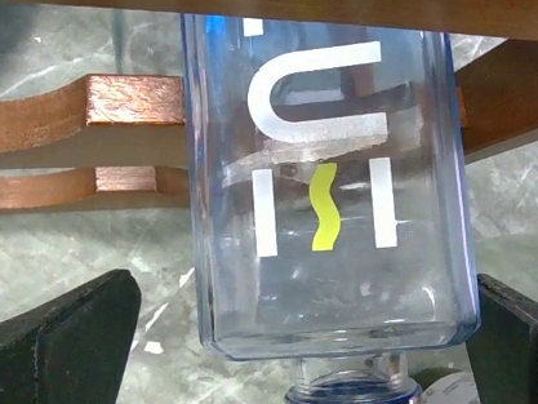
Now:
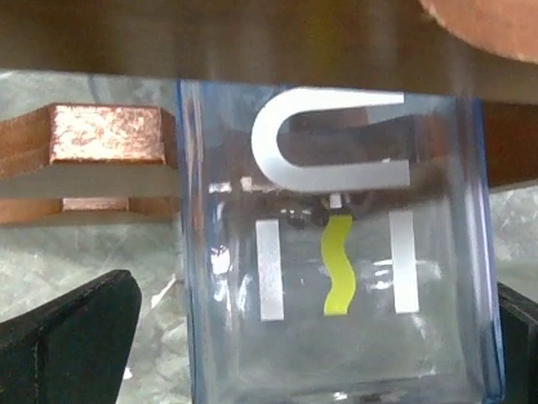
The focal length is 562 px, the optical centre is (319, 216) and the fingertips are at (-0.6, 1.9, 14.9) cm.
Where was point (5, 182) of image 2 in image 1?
[48, 147]
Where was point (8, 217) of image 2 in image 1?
[47, 200]
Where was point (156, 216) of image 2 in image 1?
[182, 198]
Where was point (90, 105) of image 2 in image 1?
[121, 75]
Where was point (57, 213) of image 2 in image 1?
[91, 195]
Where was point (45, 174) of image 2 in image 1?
[83, 139]
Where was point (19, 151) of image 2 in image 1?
[60, 118]
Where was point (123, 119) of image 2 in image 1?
[149, 87]
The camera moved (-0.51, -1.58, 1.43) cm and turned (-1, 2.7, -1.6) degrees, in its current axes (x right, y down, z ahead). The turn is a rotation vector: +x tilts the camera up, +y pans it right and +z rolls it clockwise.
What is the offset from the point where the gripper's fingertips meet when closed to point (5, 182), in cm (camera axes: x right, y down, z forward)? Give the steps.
Same point in image 1: (48, 147)
Lens distortion: small
Without the rotation = (48, 147) rotated by (1, -2.7, 1.6) degrees = (16, 127)
Shift in y = 127 − 182 = -55 px
Pixels from centre = 127 − 216 = -89 px
Depth = (focal length × move down − pixels from centre × move ahead) / shift = (562 × (-1.58) − (-89) × 1.43) / (-55) = (-887.96 − (-127.27)) / (-55) = -760.69 / (-55) = 13.8 cm
Right of the camera = (x − centre x) × depth / focal length = (5 − 319) × 13.8 / 562 = -7.7 cm
Down from the camera = (y − centre y) × depth / focal length = (182 − 216) × 13.8 / 562 = -0.8 cm
Offset = (right, down, depth) − fingertips = (-7.7, -0.8, 13.8) − (-0.6, 1.9, 14.9) = (-7.1, -2.7, -1.1) cm
Would closing now pinch that exact spot? no
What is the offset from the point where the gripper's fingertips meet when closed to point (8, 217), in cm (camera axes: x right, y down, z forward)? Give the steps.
Same point in image 1: (47, 200)
Lens distortion: small
Without the rotation = (47, 200) rotated by (1, -2.7, 1.6) degrees = (14, 182)
Shift in y = 182 − 217 = -35 px
Pixels from centre = 182 − 216 = -34 px
Depth = (focal length × move down − pixels from centre × move ahead) / shift = (562 × (-1.58) − (-34) × 1.43) / (-35) = (-887.96 − (-48.62)) / (-35) = -839.34 / (-35) = 24.0 cm
Right of the camera = (x − centre x) × depth / focal length = (8 − 319) × 24.0 / 562 = -13.3 cm
Down from the camera = (y − centre y) × depth / focal length = (217 − 216) × 24.0 / 562 = 0.0 cm
Offset = (right, down, depth) − fingertips = (-13.3, 0.0, 24.0) − (-0.6, 1.9, 14.9) = (-12.7, -1.9, 9.1) cm
Would closing now pinch that exact spot? no
